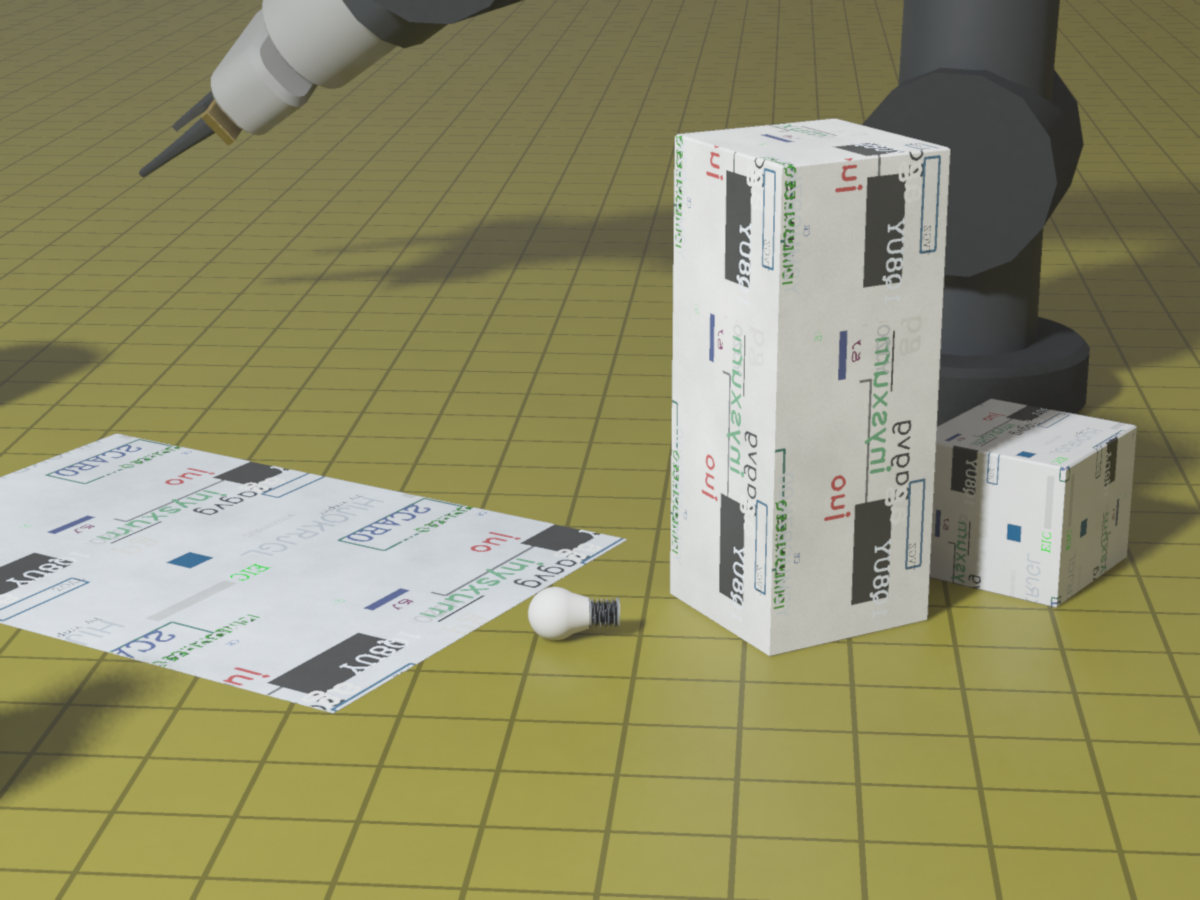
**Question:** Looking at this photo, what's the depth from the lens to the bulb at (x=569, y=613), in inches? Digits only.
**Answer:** 34

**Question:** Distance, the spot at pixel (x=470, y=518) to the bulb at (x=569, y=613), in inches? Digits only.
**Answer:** 6

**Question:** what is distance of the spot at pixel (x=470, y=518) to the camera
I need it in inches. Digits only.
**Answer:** 40

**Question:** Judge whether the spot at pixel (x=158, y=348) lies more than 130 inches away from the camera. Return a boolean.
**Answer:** false

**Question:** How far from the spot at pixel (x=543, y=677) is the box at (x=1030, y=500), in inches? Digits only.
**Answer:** 8

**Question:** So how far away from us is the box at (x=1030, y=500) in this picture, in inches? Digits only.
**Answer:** 35

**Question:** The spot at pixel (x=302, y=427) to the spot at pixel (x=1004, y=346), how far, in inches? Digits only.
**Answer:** 14

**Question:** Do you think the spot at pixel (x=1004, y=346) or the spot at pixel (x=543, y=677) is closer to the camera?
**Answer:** spot at pixel (x=543, y=677)

